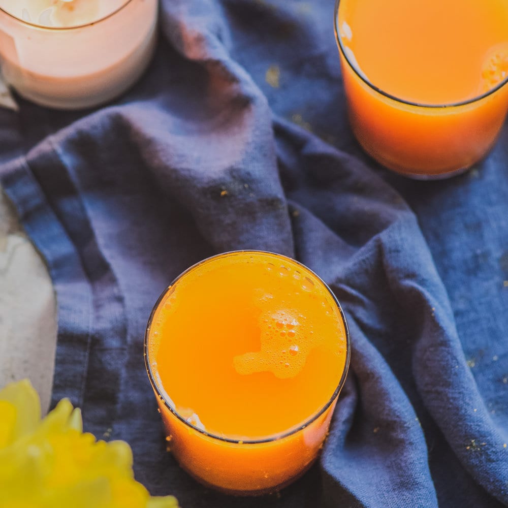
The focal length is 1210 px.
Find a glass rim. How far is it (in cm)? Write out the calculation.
Location: (273, 437)
Edge pixels: (145, 331), (344, 379)
Span in the image = √((344 − 145)² + (379 − 331)²) = 205 px
Real span ≈ 8.3 cm
Depth = focal length × real span ÷ span in the image = 1210 × 8.3 ÷ 205 = 49.0 cm
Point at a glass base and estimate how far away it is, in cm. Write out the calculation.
Location: (256, 491)
Edge pixels: (189, 475), (313, 465)
Span in the image = √((313 − 189)² + (475 − 465)²) = 124 px
Real span ≈ 5.6 cm
Depth = focal length × real span ÷ span in the image = 1210 × 5.6 ÷ 124 = 54.6 cm
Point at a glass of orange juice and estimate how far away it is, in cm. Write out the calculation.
Location: (246, 369)
Edge pixels: (242, 495), (252, 251)
Span in the image = √((252 − 242)² + (495 − 251)²) = 244 px
Real span ≈ 10.3 cm
Depth = focal length × real span ÷ span in the image = 1210 × 10.3 ÷ 244 = 51.1 cm
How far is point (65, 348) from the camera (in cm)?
56.1
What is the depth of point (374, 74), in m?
0.567
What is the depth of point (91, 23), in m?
0.562
